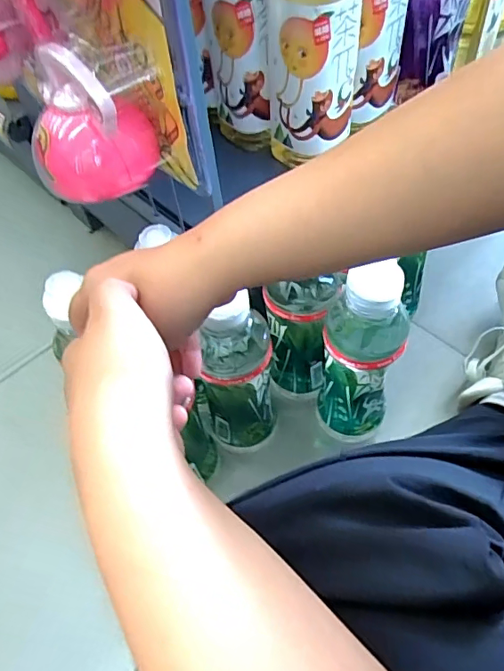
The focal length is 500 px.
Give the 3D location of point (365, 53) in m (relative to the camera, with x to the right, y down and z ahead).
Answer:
(0.108, -0.268, 0.471)

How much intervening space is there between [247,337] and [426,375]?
25.6 cm

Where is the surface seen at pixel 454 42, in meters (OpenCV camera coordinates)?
(0.205, -0.297, 0.501)

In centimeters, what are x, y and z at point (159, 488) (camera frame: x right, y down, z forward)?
(-3.4, 5.6, 18.2)

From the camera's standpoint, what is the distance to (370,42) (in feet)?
1.532

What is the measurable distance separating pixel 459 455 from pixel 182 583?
0.229 meters

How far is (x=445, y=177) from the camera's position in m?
0.221

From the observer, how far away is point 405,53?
1.672ft

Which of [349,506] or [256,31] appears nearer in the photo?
[349,506]

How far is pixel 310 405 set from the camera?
1.780 feet

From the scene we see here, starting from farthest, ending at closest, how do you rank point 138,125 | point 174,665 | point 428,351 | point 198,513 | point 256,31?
point 428,351 > point 256,31 > point 138,125 > point 198,513 > point 174,665

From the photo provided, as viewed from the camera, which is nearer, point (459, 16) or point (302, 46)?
point (302, 46)

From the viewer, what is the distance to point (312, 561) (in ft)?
0.728

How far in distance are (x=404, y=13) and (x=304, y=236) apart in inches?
14.08

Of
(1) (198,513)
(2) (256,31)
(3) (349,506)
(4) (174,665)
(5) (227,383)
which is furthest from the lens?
(2) (256,31)

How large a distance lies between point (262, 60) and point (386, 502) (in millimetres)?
420

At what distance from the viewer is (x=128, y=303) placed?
9.42 inches

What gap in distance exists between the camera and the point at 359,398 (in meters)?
0.451

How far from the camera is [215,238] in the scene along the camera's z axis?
0.833ft

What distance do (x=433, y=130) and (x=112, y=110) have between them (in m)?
0.193

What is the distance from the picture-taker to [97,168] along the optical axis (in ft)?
1.135

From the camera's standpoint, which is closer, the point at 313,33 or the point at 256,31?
the point at 313,33

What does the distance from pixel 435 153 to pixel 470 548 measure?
0.176 metres
